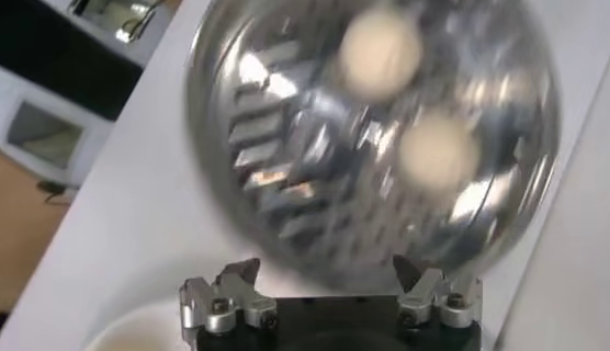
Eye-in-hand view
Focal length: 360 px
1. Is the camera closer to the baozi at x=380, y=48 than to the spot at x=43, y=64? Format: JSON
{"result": true}
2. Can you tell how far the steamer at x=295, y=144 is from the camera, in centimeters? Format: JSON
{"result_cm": 34.0}
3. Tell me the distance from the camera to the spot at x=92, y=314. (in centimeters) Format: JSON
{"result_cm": 45.4}
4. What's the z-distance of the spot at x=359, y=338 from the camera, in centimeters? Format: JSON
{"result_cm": 12.9}
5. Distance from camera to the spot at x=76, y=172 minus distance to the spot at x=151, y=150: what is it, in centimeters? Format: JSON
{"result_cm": 51.1}
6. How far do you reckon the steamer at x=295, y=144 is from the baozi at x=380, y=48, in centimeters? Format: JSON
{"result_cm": 11.2}
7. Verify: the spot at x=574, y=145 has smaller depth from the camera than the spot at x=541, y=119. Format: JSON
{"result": false}
